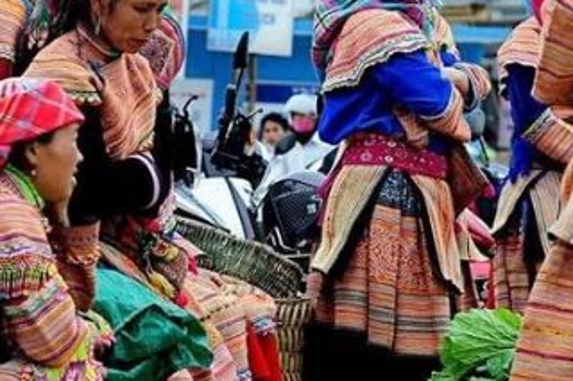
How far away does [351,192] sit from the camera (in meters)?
14.9

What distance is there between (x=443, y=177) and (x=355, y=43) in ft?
2.15

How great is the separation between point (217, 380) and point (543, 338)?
2.72 metres

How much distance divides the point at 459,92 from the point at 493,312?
46.9 inches

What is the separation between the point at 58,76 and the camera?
12.4 metres

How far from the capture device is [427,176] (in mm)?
14861

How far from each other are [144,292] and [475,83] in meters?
3.09

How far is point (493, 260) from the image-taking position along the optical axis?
52.5 ft

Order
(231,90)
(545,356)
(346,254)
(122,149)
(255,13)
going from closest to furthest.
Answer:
(545,356), (122,149), (346,254), (231,90), (255,13)

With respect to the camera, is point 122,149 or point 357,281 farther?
point 357,281

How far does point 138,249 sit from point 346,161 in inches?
79.3

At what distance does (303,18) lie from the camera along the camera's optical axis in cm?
7992

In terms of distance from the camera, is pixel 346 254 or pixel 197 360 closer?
pixel 197 360

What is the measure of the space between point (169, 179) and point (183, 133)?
0.91 m

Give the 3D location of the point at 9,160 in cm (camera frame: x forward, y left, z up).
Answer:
(1128, 77, 8)

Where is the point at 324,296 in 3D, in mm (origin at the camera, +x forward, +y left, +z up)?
(15045, -143, -392)

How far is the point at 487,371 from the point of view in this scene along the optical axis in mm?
13696

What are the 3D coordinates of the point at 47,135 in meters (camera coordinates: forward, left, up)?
(11.28, 0.67, 0.15)

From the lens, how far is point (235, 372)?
532 inches

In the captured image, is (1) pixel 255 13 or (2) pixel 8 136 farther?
(1) pixel 255 13

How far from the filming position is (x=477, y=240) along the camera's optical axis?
58.7ft

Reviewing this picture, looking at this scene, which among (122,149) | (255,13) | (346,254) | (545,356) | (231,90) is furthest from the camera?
(255,13)

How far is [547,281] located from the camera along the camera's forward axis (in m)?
10.8
